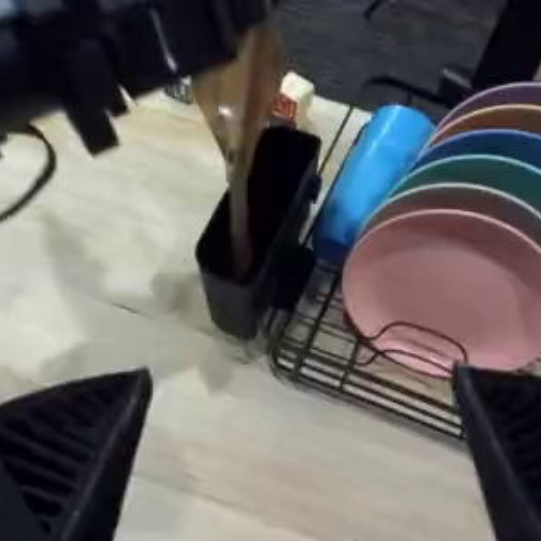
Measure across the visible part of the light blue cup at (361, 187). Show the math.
Actual span ≈ 16.2 cm
Edge pixels: (317, 256), (412, 110)
Span in pixels = √((412 - 317)² + (256 - 110)²) = 174 px
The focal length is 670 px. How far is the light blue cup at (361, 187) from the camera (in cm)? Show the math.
Depth = focal length · actual span / span in pixels = 670 · 16.2 / 174 = 62.4 cm
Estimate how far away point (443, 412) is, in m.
0.587
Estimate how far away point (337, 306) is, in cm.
62.0
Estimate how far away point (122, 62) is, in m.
0.262
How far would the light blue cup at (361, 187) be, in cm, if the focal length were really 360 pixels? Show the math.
Depth = focal length · actual span / span in pixels = 360 · 16.2 / 174 = 33.5 cm
